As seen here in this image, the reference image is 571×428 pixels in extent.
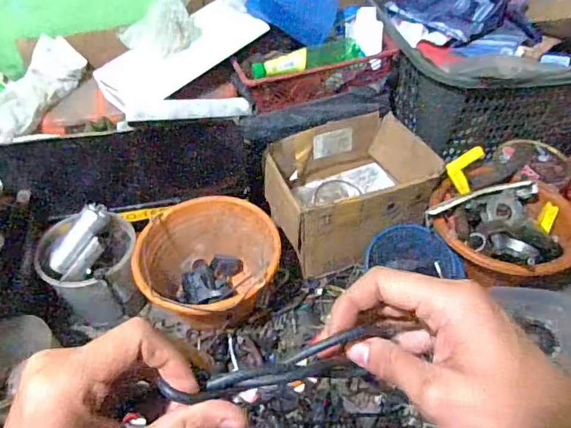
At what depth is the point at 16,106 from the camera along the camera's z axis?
876 mm

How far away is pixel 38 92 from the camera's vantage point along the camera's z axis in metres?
0.915

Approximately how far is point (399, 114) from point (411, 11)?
0.244 meters

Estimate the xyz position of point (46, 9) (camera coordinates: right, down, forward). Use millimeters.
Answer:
(-501, -430, 986)

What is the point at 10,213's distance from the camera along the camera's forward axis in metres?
0.814

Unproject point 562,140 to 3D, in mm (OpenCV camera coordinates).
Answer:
(611, -163, 1068)

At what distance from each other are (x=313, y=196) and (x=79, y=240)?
48.3cm

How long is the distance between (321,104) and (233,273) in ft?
1.334

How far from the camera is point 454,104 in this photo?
3.178 feet

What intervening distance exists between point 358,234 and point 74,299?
0.555 m

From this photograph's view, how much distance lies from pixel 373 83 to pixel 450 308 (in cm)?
85.9

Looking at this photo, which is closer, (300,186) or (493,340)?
(493,340)

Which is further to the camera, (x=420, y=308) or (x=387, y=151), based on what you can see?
(x=387, y=151)

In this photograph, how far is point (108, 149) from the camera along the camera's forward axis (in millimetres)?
882

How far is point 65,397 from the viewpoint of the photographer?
7.61 inches

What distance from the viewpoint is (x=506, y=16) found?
1.026m

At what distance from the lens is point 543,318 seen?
902mm

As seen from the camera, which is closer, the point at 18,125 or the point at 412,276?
the point at 412,276

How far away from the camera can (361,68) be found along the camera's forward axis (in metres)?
1.009

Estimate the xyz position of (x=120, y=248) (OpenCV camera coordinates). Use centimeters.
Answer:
(-30.9, 6.5, 88.3)

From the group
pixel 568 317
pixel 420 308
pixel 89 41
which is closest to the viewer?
pixel 420 308

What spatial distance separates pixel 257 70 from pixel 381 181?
37.0cm

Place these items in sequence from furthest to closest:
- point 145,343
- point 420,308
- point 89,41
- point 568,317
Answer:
point 89,41 → point 568,317 → point 420,308 → point 145,343
